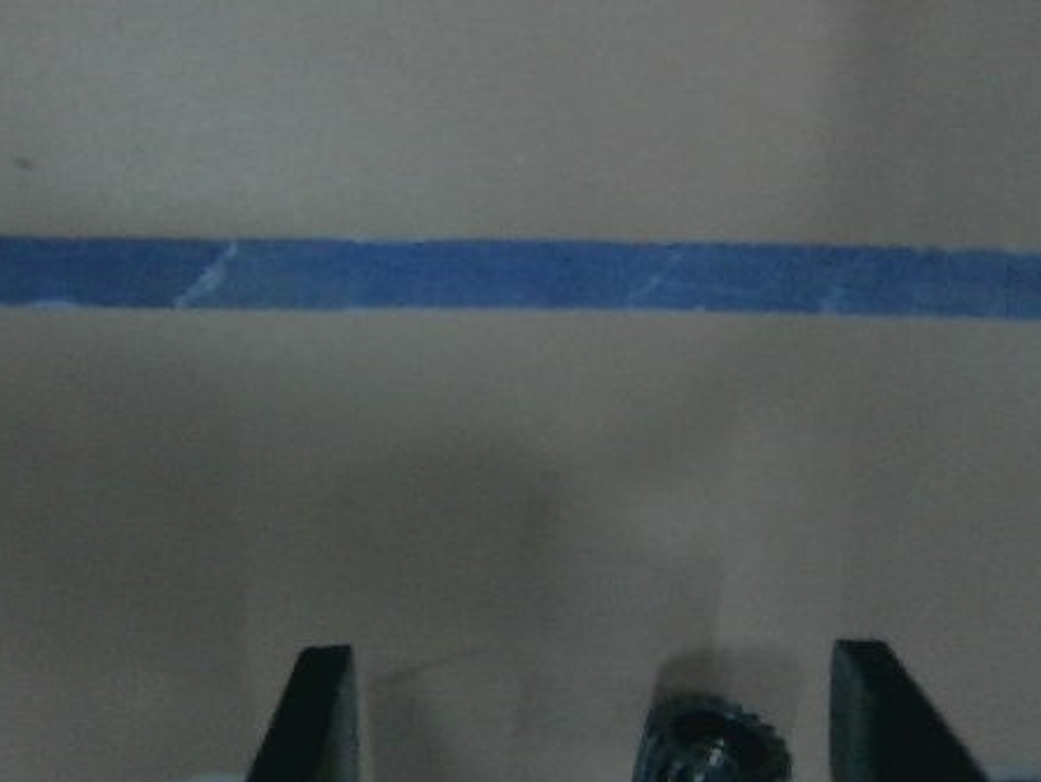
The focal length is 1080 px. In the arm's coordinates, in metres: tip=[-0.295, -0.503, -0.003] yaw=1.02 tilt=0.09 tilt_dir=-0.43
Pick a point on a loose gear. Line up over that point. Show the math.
Loose gear: pixel (708, 778)
Spot straight below the gripper: (586, 671)
Offset right in the image ≈ 0.016 m
Offset up in the image ≈ -0.009 m
Image right, in the arm's axes = (cos(yaw), sin(yaw)) = (cos(1.02), sin(1.02)) = (0.523, 0.852)
Image up, in the arm's axes = (-sin(yaw), cos(yaw)) = (-0.852, 0.523)
Move = offset right · image right + offset up · image up = 0.016 · (0.523, 0.852) + (-0.009) · (-0.852, 0.523) = (0.016, 0.009) m
New position = tip + move = (-0.295, -0.503) + (0.016, 0.009) = (-0.279, -0.494) m
Length of the move = √(0.016² + 0.009²) = 0.018 m
Lined up to begin with (within 0.02 m)? 0.018 < 0.02, so yes
